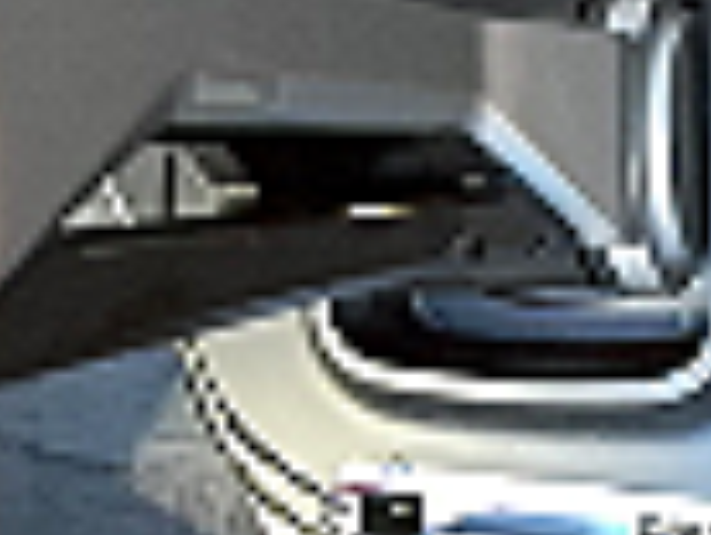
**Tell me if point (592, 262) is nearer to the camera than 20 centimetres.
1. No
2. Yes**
1

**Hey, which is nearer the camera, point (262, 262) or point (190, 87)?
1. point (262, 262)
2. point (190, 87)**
2

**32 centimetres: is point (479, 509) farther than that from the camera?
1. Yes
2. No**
1

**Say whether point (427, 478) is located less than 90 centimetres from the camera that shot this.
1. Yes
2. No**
1

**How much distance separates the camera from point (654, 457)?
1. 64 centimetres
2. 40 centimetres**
2

